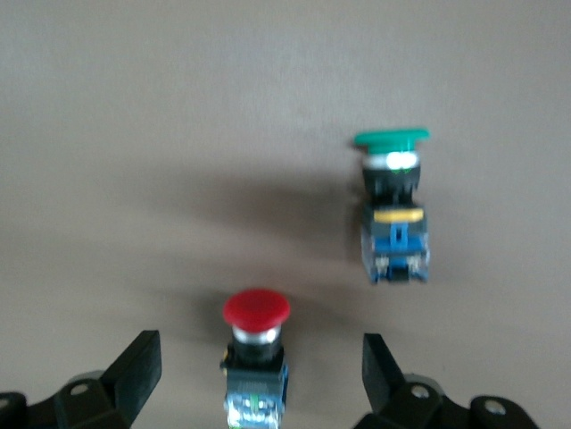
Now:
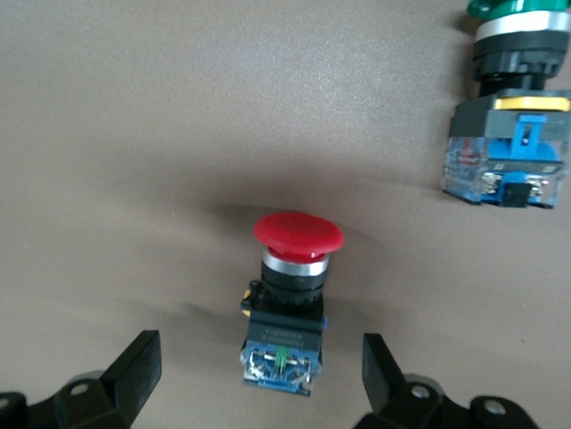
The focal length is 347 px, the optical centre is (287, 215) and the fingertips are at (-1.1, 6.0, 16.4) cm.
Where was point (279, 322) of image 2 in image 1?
[249, 376]
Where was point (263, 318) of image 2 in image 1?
[237, 374]
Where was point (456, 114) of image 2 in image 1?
[362, 210]
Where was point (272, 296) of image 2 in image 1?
[242, 357]
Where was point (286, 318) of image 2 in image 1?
[254, 373]
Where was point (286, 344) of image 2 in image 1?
[256, 392]
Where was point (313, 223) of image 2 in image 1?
[269, 299]
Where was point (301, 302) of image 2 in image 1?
[263, 361]
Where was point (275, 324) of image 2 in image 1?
[246, 378]
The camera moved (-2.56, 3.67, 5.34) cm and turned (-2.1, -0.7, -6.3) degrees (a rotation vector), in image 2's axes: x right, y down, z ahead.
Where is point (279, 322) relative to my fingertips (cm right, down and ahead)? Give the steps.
Same point in image 1: (249, 376)
Lens distortion: small
Corrected for the turn = (249, 376) rotated by (2.1, 0.7, 6.3) degrees = (237, 356)
Disparity in x = 237 - 279 = -42 px
Pixels from centre = 237 - 287 = -50 px
Depth = (focal length × move right - pixels from centre × move ahead) / disparity = (347 × (-2.56) - (-50) × 5.34) / (-42) = (-888.32 - (-267)) / (-42) = -621.32 / (-42) = 14.8 cm
Right of the camera = (x - centre x) × depth / focal length = (279 - 287) × 14.8 / 347 = -0.3 cm
Down from the camera = (y - centre y) × depth / focal length = (322 - 215) × 14.8 / 347 = 4.6 cm
From the fingertips = (right, down, depth) - fingertips = (-0.3, 4.6, 14.8) - (-1.1, 6.0, 16.4) = (0.8, -1.4, -1.6) cm
Is that point where the fingertips would close? maybe
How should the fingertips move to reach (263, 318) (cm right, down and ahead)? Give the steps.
Same point in image 1: (237, 374)
Lens distortion: small
Corrected for the turn = (237, 374) rotated by (2.1, 0.7, 6.3) degrees = (226, 353)
Disparity in x = 226 - 263 = -37 px
Pixels from centre = 226 - 287 = -61 px
Depth = (focal length × move right - pixels from centre × move ahead) / disparity = (347 × (-2.56) - (-61) × 5.34) / (-37) = (-888.32 - (-325.74)) / (-37) = -562.58 / (-37) = 15.2 cm
Right of the camera = (x - centre x) × depth / focal length = (263 - 287) × 15.2 / 347 = -1.1 cm
Down from the camera = (y - centre y) × depth / focal length = (318 - 215) × 15.2 / 347 = 4.5 cm
From the fingertips = (right, down, depth) - fingertips = (-1.1, 4.5, 15.2) - (-1.1, 6.0, 16.4) = (0.0, -1.5, -1.2) cm
Is that point where the fingertips would close? maybe
